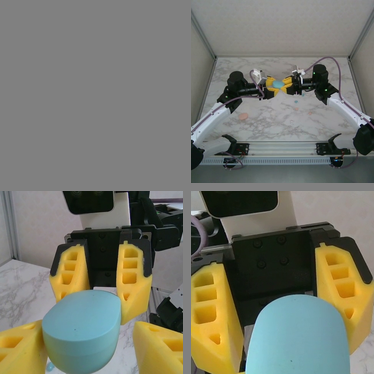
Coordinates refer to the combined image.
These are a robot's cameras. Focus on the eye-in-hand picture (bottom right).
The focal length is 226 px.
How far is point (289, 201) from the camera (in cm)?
15.8
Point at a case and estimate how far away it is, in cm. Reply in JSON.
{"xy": [298, 357], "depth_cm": 8.9}
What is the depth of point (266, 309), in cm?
10.6
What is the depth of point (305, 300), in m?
0.109
